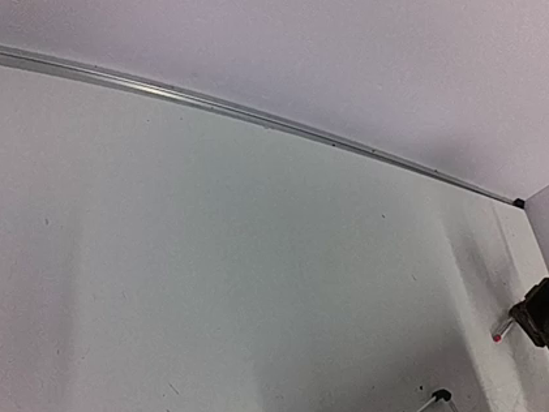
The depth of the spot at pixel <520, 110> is 626 mm.
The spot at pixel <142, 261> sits 374 mm from the camera.
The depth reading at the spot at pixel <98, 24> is 434 mm.
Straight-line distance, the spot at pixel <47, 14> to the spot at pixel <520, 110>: 675 mm.
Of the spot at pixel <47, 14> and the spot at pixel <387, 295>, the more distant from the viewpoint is the spot at pixel <387, 295>.
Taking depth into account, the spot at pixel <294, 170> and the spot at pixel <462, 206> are 342 mm apart.
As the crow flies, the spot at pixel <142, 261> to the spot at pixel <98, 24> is 266 mm.
